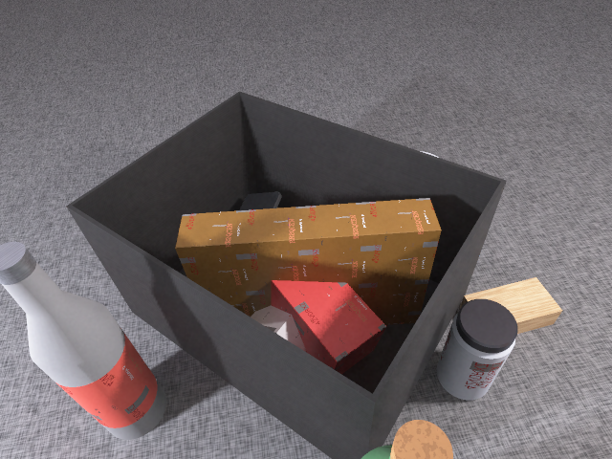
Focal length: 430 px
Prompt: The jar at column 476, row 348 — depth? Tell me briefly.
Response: I'd say 0.451 meters.

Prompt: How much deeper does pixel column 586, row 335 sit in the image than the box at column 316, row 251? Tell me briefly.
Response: 0.097 meters, approximately.

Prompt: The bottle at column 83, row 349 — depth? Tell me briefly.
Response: Its depth is about 0.392 meters.

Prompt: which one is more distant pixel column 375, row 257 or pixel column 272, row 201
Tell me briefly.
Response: I'd go with pixel column 272, row 201.

